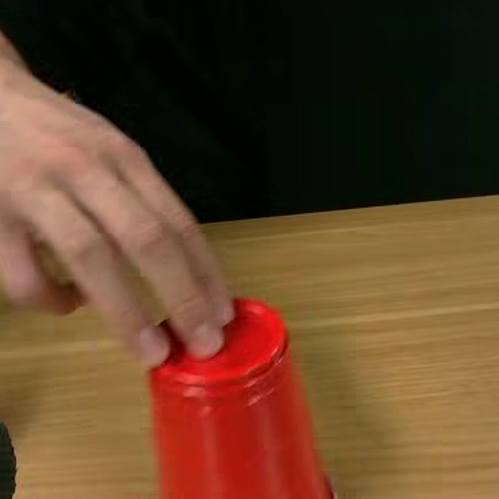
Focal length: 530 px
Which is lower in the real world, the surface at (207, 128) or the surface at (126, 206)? the surface at (207, 128)
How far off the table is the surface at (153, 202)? approx. 17.0 centimeters
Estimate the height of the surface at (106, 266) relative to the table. approx. 15.6 centimeters
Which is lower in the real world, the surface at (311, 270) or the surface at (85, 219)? the surface at (311, 270)
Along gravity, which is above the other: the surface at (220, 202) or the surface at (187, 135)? the surface at (187, 135)
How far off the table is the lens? approx. 24.7 centimeters
